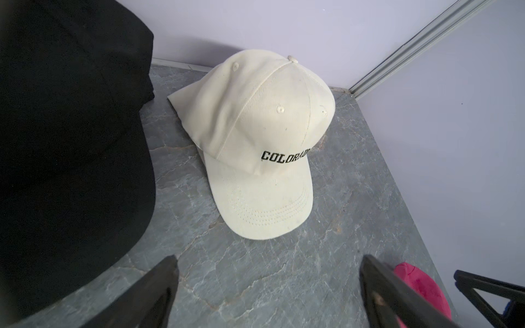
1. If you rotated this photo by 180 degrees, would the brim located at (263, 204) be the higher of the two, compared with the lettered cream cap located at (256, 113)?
Yes
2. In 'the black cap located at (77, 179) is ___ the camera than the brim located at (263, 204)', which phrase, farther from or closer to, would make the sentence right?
Closer to
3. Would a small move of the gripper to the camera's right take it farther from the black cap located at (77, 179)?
Yes
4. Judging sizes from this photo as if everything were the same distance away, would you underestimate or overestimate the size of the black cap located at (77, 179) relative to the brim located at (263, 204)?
Overestimate
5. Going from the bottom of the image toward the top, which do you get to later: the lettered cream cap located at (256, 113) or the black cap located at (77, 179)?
The lettered cream cap
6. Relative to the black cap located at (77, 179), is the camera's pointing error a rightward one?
Yes
